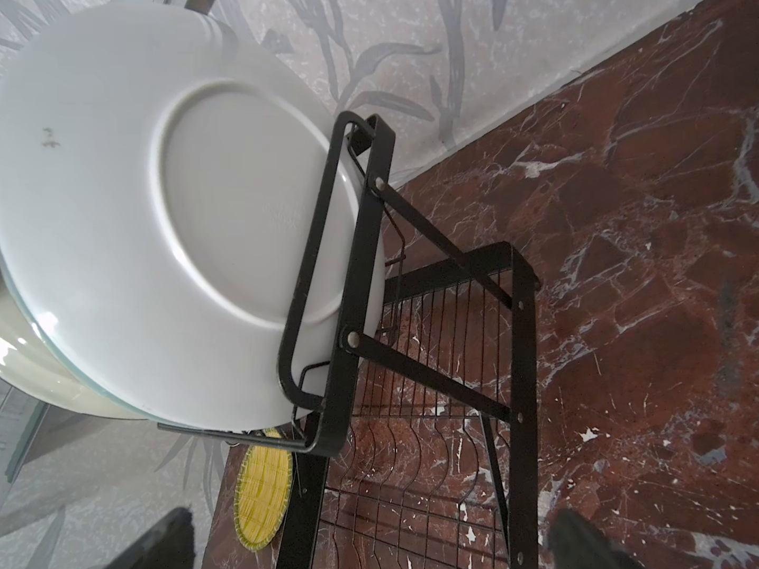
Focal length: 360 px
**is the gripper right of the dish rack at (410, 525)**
no

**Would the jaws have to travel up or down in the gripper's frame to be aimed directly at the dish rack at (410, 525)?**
down

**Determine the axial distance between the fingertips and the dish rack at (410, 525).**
19.9 centimeters

